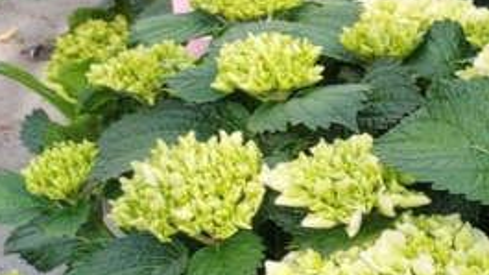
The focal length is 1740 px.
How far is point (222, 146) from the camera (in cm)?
105.3
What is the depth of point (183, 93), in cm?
115.1
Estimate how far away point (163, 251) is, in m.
1.064
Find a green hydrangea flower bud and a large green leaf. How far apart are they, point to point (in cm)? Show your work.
Green hydrangea flower bud: pixel (340, 185), depth ~ 102.1 cm
Large green leaf: pixel (467, 144), depth ~ 103.2 cm
Difference in the image plane ~ 7.9 cm
Depth difference = 103.2 - 102.1 = 1.1 cm
Total distance = sqrt(difference in the image plane**2 + depth difference**2) = sqrt(7.9**2 + 1.1**2) = 8.0 cm
